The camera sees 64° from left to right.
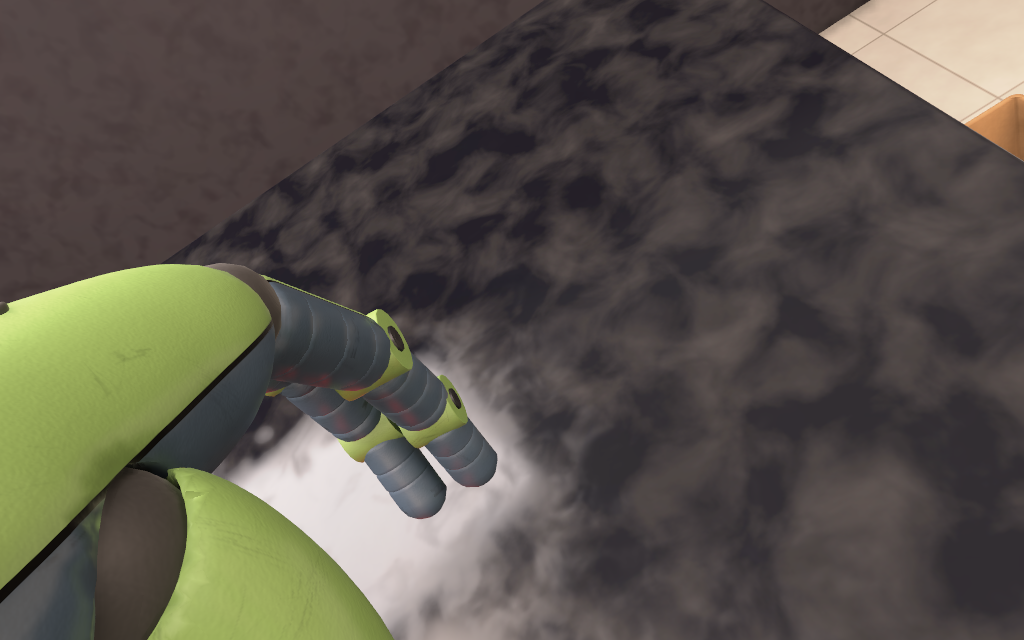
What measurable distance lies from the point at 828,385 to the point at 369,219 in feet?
1.377

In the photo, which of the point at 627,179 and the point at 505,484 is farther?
the point at 627,179

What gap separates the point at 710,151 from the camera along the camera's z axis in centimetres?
53.9

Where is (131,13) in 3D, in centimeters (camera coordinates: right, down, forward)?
(-62.7, -50.5, 133.8)

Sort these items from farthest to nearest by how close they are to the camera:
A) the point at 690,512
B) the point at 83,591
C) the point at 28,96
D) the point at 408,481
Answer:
the point at 28,96 → the point at 690,512 → the point at 408,481 → the point at 83,591

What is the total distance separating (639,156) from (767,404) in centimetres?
23.0

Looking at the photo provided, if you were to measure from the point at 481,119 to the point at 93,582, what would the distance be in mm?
664

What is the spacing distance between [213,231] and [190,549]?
2.621 ft

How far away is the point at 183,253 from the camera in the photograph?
0.821 metres

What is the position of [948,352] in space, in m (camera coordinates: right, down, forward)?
(0.203, 0.015, 0.378)

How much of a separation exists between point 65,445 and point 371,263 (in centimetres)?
58.6

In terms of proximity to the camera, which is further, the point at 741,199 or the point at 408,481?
the point at 741,199

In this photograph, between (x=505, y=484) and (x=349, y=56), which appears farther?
(x=349, y=56)

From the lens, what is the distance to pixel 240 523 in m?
0.079

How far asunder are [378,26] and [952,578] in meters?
1.375

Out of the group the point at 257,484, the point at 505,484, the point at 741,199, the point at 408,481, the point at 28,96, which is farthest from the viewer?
the point at 28,96

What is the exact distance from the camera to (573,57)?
2.270ft

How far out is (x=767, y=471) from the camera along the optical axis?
0.385 m

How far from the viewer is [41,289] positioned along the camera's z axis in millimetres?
1591

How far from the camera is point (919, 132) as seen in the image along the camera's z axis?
465mm

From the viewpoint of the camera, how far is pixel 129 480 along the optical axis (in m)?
0.077

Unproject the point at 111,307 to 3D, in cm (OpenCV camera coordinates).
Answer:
(-4.5, -0.1, 9.2)

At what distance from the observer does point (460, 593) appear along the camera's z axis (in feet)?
1.395
